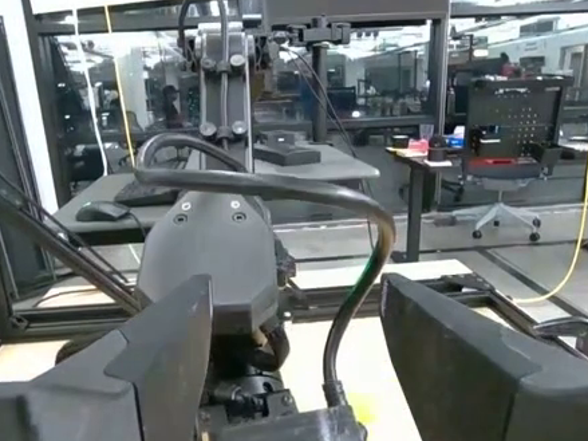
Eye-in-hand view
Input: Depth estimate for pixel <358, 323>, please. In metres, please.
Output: About 0.623 m.
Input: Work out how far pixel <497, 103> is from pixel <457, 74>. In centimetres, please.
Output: Straight line: 163.1 cm.
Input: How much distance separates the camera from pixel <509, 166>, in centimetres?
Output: Close to 218.5 cm.
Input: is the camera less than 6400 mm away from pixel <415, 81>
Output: Yes.
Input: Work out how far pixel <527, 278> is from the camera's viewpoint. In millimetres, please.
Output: It's roughly 2601 mm from the lens.
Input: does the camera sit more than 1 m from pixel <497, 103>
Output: Yes.
